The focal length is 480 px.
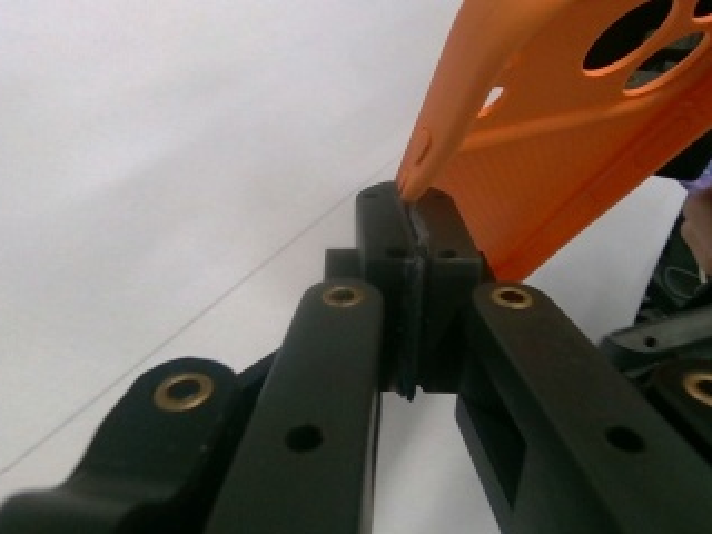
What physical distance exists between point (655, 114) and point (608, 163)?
0.019m

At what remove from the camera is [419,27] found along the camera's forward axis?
37.3 centimetres

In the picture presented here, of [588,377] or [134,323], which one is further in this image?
[134,323]

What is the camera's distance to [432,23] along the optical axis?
0.383 m

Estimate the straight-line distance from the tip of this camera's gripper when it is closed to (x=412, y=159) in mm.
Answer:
20

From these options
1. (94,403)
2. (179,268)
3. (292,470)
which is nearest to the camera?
(292,470)

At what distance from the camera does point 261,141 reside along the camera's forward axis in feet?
0.879

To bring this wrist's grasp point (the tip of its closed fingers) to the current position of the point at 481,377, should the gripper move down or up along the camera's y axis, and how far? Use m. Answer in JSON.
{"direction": "down", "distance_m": 0.023}

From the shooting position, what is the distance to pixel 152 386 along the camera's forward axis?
0.210 ft

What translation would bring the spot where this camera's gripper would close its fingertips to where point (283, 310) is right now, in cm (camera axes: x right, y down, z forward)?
(-4.2, 2.5, 12.7)

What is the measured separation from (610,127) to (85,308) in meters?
0.199

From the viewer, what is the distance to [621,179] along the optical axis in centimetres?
14.2

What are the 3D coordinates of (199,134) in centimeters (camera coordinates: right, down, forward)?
(-8.1, -6.9, 25.3)

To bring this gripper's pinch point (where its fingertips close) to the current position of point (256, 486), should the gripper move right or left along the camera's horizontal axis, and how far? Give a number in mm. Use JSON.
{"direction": "left", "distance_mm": 17}

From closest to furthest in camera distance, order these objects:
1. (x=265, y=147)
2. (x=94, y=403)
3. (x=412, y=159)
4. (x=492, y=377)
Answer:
(x=492, y=377)
(x=412, y=159)
(x=94, y=403)
(x=265, y=147)

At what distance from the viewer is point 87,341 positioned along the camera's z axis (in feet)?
0.634

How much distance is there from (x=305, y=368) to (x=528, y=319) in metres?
0.035

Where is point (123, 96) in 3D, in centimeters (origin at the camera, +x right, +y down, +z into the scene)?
(-11.6, -8.5, 24.3)

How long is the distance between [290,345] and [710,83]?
0.121 metres

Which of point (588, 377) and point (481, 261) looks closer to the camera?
point (588, 377)

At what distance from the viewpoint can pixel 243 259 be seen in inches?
9.28

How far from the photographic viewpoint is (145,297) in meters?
0.210

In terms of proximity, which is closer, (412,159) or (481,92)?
(481,92)

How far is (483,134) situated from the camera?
0.360 feet

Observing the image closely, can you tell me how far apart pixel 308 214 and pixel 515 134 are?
0.529 feet

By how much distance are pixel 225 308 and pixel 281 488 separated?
0.184 m

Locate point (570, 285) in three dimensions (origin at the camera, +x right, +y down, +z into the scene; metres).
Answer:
(0.150, 0.013, 0.332)
